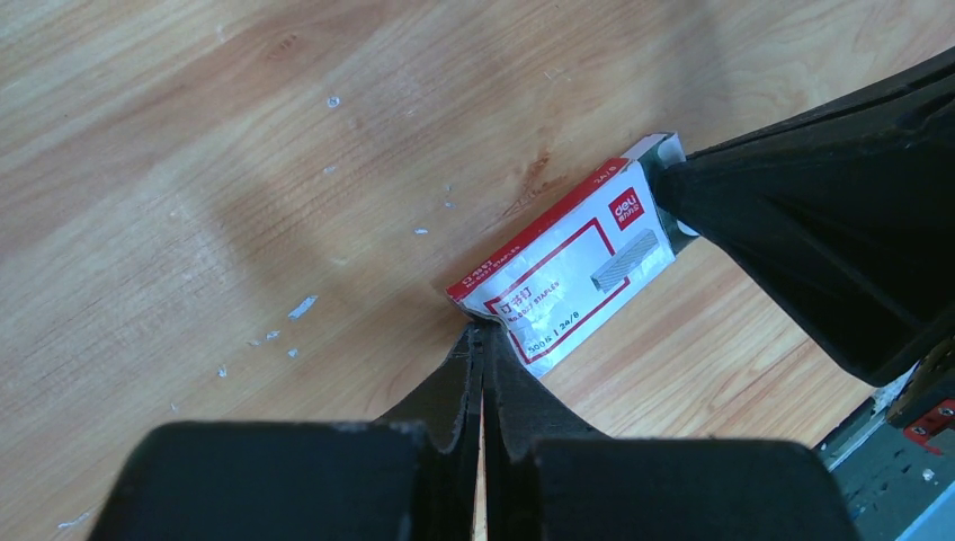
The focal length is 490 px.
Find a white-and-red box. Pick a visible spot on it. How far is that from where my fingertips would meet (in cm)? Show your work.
Where the fingertips would meet: at (481, 332), depth ~ 14.9 cm
White-and-red box: at (574, 265), depth ~ 14.5 cm
Forward = object depth - fingertip depth = 14.5 - 14.9 = -0.4 cm
Right of the fingertips ~ 2.8 cm
Down from the fingertips ~ -2.0 cm
Straight-line distance = sqrt(forward**2 + right**2 + down**2) = sqrt((-0.4)**2 + 2.8**2 + (-2.0)**2) = 3.5 cm
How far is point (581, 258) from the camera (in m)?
0.145
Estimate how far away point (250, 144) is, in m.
0.116
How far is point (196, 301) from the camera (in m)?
0.121
